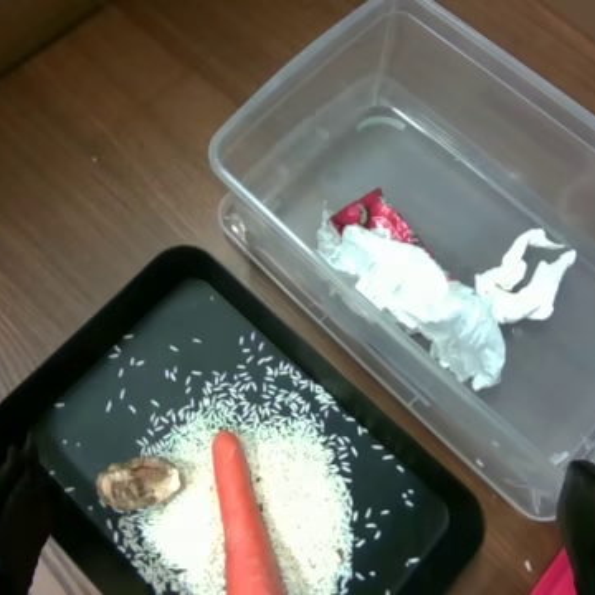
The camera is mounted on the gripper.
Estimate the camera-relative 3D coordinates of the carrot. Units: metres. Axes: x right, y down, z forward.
(-0.035, 0.140, 0.324)
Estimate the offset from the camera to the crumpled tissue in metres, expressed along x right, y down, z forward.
(0.082, 0.000, 0.332)
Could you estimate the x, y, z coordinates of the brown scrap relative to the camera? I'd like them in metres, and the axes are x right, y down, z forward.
(-0.099, 0.113, 0.324)
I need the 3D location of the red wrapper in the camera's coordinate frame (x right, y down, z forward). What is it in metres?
(0.051, -0.060, 0.393)
